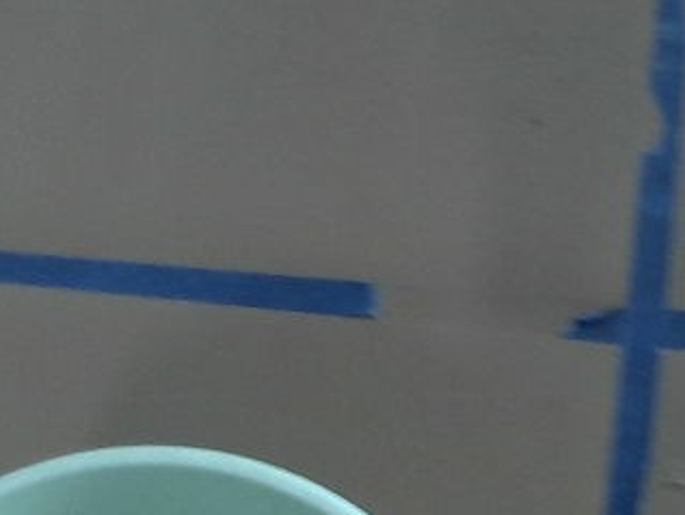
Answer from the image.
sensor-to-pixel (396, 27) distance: 290 millimeters.
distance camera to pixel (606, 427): 238 millimeters.
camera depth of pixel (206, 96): 307 millimeters.
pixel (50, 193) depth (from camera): 319 millimeters.
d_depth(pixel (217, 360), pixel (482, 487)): 38 millimeters.
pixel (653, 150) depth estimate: 252 millimeters.
